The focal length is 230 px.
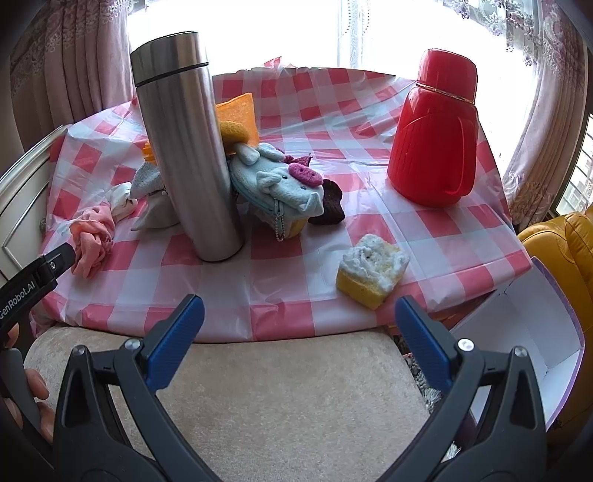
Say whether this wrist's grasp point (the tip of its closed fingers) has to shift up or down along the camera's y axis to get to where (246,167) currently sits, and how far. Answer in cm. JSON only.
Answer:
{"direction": "up", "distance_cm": 10.1}

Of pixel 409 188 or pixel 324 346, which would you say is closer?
pixel 324 346

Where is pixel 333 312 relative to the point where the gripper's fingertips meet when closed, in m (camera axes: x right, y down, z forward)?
(0.029, 0.036, 0.063)

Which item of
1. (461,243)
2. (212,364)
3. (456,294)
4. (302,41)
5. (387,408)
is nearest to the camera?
(387,408)

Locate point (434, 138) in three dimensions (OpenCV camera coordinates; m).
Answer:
(0.171, -0.117, 0.236)

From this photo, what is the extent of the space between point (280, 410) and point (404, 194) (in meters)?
0.312

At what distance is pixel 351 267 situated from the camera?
193 millimetres

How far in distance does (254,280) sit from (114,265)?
20.5 centimetres

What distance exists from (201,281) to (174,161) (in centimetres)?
12.4

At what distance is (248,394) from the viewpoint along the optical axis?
13.7 cm

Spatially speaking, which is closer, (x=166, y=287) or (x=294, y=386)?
(x=294, y=386)

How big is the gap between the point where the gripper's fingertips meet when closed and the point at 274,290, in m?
0.086

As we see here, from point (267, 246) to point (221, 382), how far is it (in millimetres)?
151

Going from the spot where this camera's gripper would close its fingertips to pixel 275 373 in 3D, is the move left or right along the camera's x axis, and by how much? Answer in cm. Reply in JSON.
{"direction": "left", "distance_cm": 2.0}

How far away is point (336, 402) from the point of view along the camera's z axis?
0.130 meters

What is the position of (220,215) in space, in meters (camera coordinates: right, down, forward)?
(-0.074, -0.014, 0.204)

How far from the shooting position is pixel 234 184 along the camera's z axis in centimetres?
21.1

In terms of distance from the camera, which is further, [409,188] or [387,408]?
[409,188]

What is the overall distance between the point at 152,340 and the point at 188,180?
0.134 meters

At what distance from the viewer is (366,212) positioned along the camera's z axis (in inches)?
11.46

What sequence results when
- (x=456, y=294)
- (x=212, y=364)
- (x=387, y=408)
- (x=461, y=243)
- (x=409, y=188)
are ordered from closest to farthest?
1. (x=387, y=408)
2. (x=212, y=364)
3. (x=456, y=294)
4. (x=461, y=243)
5. (x=409, y=188)

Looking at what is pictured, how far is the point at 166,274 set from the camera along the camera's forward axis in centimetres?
22.2

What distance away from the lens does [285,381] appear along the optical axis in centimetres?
14.7

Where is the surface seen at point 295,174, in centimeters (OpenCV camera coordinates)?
(-0.4, -5.4, 21.8)

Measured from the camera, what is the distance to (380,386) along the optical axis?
13.6 cm

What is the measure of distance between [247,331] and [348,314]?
90 millimetres

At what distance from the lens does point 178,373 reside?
144 mm
